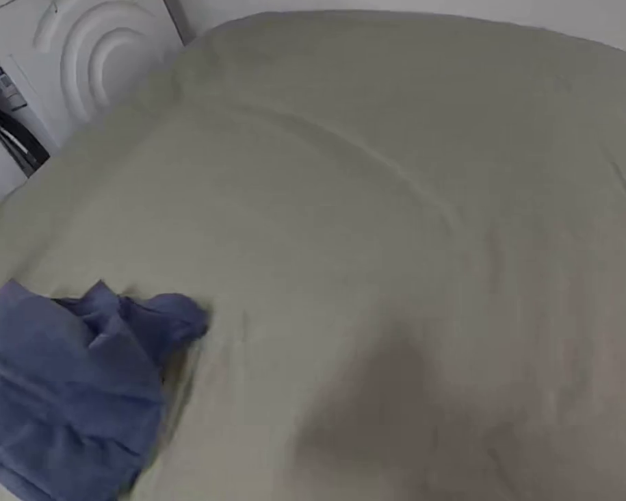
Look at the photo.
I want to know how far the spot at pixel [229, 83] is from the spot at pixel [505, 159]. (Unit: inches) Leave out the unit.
17.1
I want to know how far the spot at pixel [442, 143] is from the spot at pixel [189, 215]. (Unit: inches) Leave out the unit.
10.4
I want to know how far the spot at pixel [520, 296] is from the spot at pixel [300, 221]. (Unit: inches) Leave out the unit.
7.2
